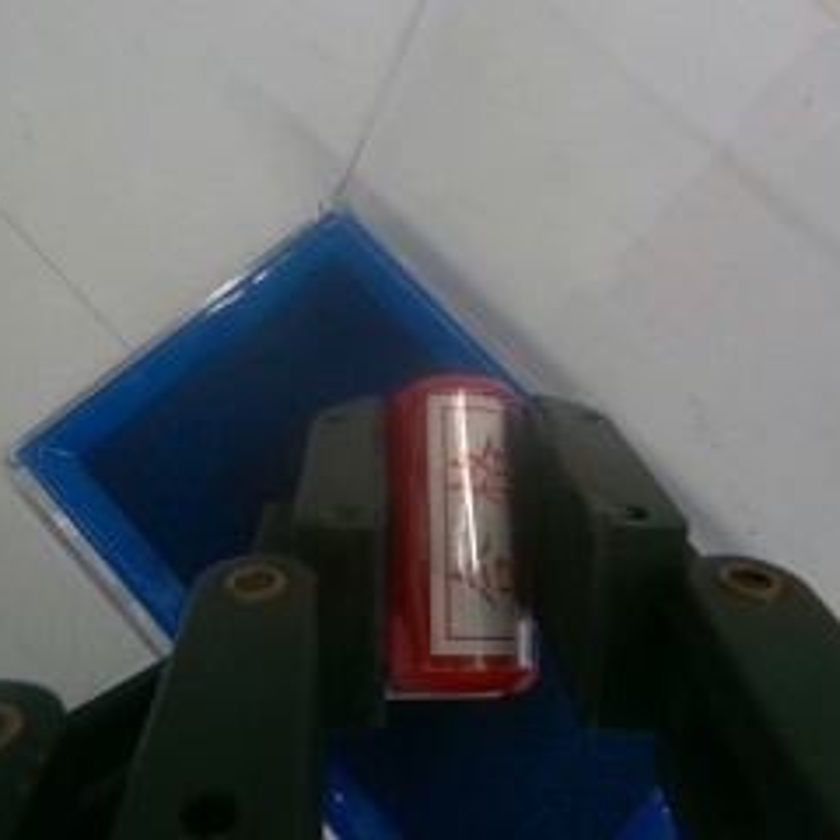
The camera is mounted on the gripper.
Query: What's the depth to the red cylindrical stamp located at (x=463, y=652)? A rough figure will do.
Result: The red cylindrical stamp located at (x=463, y=652) appears at a camera distance of 8 cm.
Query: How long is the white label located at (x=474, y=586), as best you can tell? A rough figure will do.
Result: The longest measurement of the white label located at (x=474, y=586) is around 3 cm.
